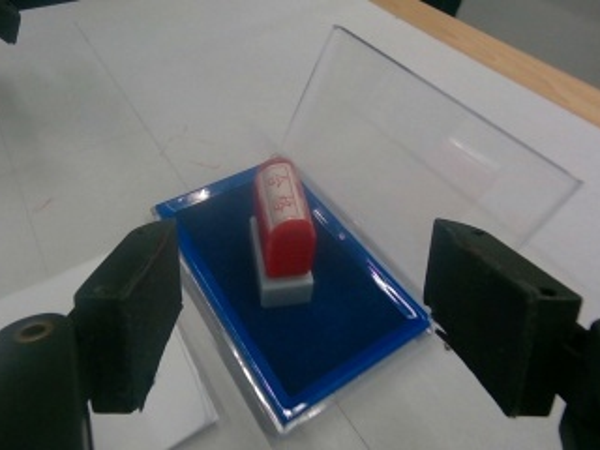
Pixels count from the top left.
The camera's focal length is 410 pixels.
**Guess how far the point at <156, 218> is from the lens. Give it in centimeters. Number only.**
22.2

